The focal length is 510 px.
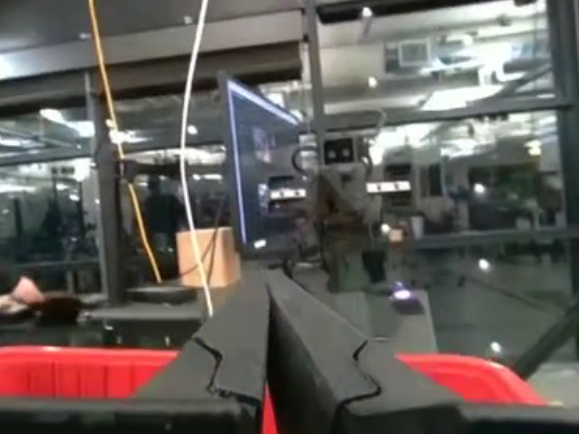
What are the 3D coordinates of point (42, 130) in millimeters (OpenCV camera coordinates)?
(-1917, -674, 3692)

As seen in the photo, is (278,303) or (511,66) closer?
(278,303)

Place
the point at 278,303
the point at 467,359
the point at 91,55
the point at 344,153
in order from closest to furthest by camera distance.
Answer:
1. the point at 278,303
2. the point at 467,359
3. the point at 344,153
4. the point at 91,55

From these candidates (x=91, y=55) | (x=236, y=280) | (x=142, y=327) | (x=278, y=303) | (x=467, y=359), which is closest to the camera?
(x=278, y=303)

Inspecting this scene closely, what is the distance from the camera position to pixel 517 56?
364.9cm

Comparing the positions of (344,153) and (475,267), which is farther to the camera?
(475,267)

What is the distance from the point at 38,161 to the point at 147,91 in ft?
3.548

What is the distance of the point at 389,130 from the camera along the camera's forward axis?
12.173 feet

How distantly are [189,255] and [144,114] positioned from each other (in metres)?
2.478

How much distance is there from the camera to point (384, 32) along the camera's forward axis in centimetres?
365.6

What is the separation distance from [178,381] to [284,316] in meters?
0.027

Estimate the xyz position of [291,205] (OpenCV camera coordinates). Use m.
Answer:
(0.000, -0.016, 0.687)

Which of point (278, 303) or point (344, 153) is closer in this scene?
point (278, 303)

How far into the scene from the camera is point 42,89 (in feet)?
11.219

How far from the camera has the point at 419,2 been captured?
350.9 cm

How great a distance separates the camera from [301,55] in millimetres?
3494

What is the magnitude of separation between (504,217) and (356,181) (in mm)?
3384

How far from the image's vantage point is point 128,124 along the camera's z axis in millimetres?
3620

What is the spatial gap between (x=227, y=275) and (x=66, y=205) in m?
2.767

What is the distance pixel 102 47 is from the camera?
334.7cm

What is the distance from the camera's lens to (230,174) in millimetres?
1072

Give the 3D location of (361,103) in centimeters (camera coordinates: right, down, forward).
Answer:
(49.8, -81.0, 370.9)

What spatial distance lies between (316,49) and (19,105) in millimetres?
2211
